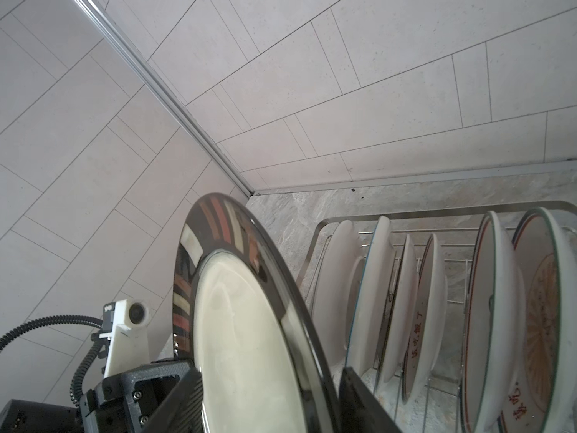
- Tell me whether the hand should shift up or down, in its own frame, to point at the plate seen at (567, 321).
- down
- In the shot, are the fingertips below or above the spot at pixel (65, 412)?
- above
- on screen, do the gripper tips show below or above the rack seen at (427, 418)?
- above
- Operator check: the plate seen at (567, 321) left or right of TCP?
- right
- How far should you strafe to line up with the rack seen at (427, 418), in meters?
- right 0.205 meters
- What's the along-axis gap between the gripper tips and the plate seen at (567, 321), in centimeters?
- ~5.2 centimeters
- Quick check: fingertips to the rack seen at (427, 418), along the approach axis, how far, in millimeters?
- ~126 millimeters
